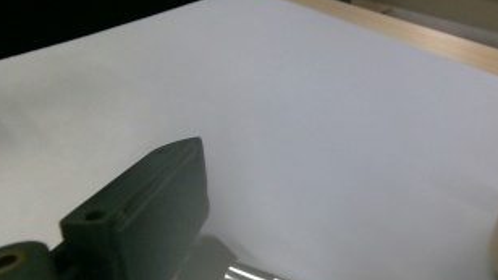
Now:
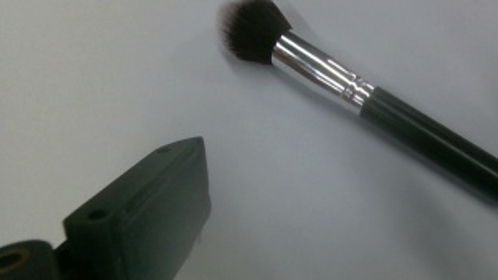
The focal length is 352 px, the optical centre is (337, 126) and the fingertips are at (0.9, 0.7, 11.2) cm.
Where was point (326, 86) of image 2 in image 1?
out of view
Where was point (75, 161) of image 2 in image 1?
out of view
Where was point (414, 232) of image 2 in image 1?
out of view
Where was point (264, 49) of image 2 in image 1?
out of view
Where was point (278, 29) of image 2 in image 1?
[226, 262]
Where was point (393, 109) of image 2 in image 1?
out of view
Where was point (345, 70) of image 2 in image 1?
out of view
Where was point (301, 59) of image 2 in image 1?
out of view
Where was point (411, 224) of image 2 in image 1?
out of view
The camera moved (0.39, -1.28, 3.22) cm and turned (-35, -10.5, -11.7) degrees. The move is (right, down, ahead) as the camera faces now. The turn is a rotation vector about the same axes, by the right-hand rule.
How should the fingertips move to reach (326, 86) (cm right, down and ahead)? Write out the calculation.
Same point in image 1: out of view, so can't triangulate
Depth ≈ 16.3 cm
Right of the camera = (x - centre x) × depth / focal length = (326 - 337) × 16.3 / 352 = -0.5 cm
Down from the camera = (y - centre y) × depth / focal length = (86 - 126) × 16.3 / 352 = -1.9 cm
Offset = (right, down, depth) - fingertips = (-0.5, -1.9, 16.3) - (0.9, 0.7, 11.2) = (-1.4, -2.6, 5.1) cm
Is that point where the fingertips would close? no
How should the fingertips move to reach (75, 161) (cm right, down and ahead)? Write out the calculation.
Same point in image 1: out of view, so can't triangulate
Depth ≈ 17.6 cm
Right of the camera = (x - centre x) × depth / focal length = (75 - 337) × 17.6 / 352 = -13.1 cm
Down from the camera = (y - centre y) × depth / focal length = (161 - 126) × 17.6 / 352 = 1.8 cm
Offset = (right, down, depth) - fingertips = (-13.1, 1.8, 17.6) - (0.9, 0.7, 11.2) = (-14.0, 1.1, 6.4) cm
Is that point where the fingertips would close? no
